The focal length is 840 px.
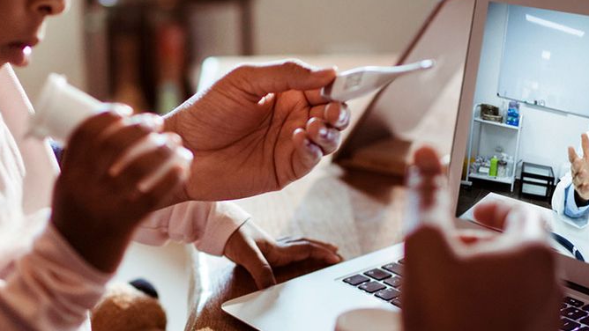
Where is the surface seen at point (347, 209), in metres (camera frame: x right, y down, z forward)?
(0.07, 0.06, 1.16)

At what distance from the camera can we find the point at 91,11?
3.08 m

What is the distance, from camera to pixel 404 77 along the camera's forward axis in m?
1.31

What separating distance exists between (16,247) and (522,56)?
1.77ft

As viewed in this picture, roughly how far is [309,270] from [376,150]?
0.42 meters

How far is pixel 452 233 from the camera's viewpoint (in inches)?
21.5

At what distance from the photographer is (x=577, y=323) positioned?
80 centimetres

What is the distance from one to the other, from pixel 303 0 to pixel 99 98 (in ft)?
3.11

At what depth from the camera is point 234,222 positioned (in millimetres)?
956

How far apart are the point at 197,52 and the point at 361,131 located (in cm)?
209

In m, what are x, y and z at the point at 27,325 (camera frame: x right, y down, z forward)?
(-0.18, 0.11, 0.58)

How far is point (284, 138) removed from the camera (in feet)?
3.18

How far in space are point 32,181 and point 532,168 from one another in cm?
51

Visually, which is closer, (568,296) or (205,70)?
(568,296)

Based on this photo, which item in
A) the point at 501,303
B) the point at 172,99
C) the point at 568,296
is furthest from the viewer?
the point at 172,99

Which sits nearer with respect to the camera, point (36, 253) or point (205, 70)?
point (36, 253)

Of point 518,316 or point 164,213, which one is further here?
point 164,213

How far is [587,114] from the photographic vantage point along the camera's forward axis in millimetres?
830

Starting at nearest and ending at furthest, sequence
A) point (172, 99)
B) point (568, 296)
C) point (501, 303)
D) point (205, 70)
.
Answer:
point (501, 303) → point (568, 296) → point (205, 70) → point (172, 99)

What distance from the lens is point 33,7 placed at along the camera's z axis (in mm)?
671

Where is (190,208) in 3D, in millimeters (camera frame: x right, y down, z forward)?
(-121, 49, 974)

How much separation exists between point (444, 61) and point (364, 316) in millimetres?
795

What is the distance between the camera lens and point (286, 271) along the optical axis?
96 cm
